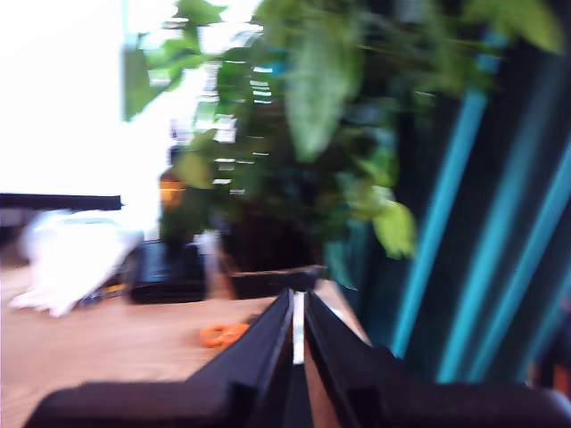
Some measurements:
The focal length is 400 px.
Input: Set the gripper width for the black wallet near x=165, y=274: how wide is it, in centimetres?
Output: I'd estimate 9.0 cm.
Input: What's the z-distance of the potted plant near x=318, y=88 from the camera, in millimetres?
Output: It's roughly 255 mm from the lens.
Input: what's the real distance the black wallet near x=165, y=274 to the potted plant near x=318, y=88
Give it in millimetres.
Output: Around 335 mm.
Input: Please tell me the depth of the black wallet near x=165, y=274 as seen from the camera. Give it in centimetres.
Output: Roughly 50.0 cm.
